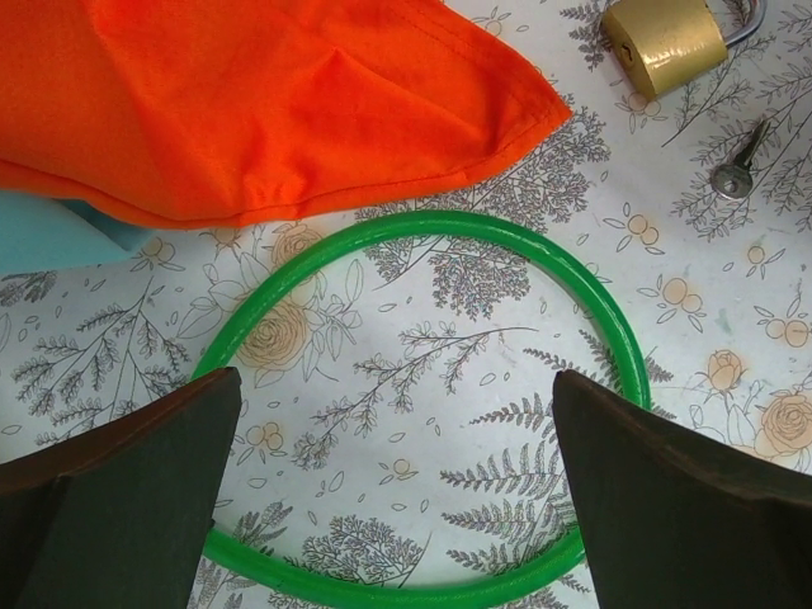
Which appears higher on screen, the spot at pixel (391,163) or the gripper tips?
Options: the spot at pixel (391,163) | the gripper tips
the spot at pixel (391,163)
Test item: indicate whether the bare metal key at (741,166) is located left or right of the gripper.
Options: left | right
right
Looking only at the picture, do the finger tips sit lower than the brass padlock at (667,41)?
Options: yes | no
yes
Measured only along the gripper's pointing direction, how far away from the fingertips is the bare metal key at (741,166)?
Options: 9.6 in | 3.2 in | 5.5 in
5.5 in
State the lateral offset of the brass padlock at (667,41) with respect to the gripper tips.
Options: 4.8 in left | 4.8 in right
4.8 in right
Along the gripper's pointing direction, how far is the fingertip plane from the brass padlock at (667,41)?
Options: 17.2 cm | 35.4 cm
17.2 cm
